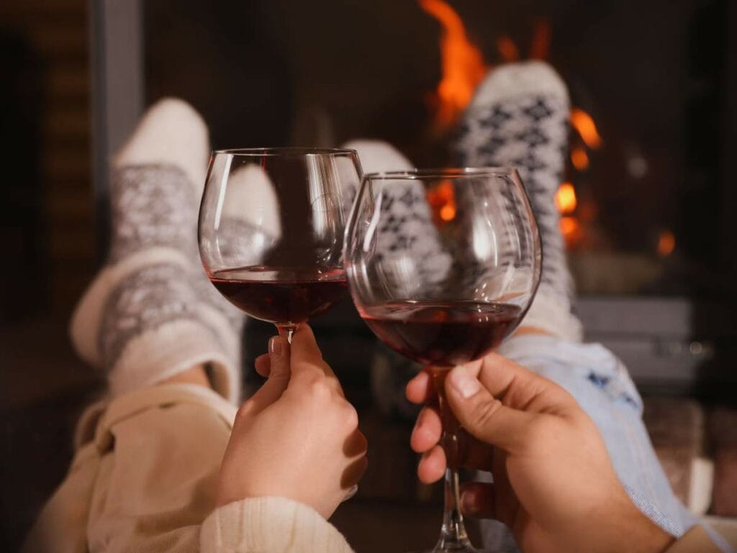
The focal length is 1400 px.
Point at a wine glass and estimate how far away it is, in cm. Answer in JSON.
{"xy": [278, 230], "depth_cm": 83.7}
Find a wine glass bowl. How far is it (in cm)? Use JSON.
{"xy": [442, 261], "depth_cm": 75.9}
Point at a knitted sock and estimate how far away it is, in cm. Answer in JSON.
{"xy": [159, 267], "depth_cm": 134.8}
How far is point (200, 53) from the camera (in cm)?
141.8
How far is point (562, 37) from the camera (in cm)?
136.2
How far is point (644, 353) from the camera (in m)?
1.366
